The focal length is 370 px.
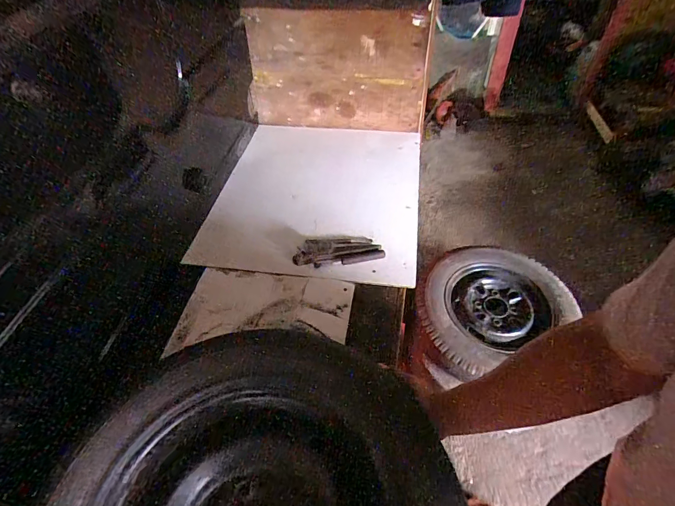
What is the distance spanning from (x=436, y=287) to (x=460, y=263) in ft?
0.419

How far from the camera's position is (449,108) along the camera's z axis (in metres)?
2.212

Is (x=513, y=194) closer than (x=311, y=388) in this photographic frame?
No

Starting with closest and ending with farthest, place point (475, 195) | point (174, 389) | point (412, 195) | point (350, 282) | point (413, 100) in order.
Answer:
point (174, 389) < point (350, 282) < point (412, 195) < point (413, 100) < point (475, 195)

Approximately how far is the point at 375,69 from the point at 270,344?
2.826ft

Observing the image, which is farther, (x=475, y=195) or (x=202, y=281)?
(x=475, y=195)

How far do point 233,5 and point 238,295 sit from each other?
0.776 m

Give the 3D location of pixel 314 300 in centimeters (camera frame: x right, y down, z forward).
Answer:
(-5.1, 10.4, 80.7)

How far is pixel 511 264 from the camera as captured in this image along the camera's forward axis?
1.260 meters

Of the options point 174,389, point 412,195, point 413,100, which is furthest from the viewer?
point 413,100

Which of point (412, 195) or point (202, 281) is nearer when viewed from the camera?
point (202, 281)

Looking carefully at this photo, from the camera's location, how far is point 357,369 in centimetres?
56.7

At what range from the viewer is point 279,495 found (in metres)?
0.494

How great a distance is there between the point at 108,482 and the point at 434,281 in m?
1.000

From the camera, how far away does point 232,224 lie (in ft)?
3.222

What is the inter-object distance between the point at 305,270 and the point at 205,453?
428 millimetres

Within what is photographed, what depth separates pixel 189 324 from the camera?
77.8 cm

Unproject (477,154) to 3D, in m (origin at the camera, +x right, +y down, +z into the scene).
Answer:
(0.835, -0.587, 2.195)

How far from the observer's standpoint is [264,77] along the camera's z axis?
1150 mm

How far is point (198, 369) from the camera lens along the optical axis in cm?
55.7

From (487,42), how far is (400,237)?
67.30 inches

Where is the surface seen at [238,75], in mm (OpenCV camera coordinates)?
(-307, -549, 1142)

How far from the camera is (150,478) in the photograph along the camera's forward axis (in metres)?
0.483
